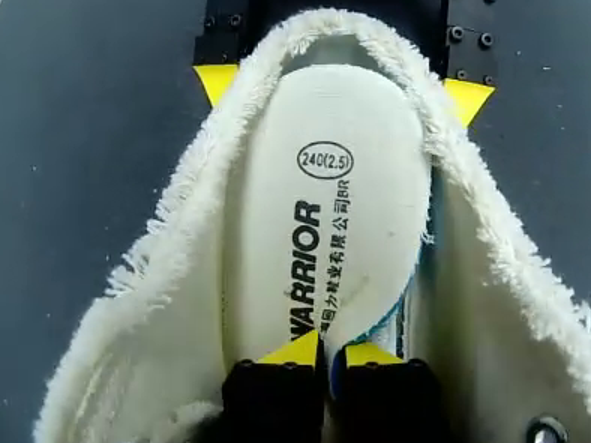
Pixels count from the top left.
Prompt: What's the depth to the insole at column 338, row 197 in millimetres?
Response: about 93 mm

Prompt: Find the depth of the spot at pixel column 290, row 132. (Unit: millimetres)
Response: about 94 mm

Prompt: Let me know the depth of the spot at pixel column 357, row 192. (Unit: millimetres)
Response: about 92 mm

Prompt: How far is the insole at column 338, row 197 to the spot at pixel column 108, row 66 in millimetres?
Response: about 158 mm

Prompt: In terms of distance to the camera, which is greater: the spot at pixel column 488, row 165 or the spot at pixel column 108, row 66?
Response: the spot at pixel column 108, row 66

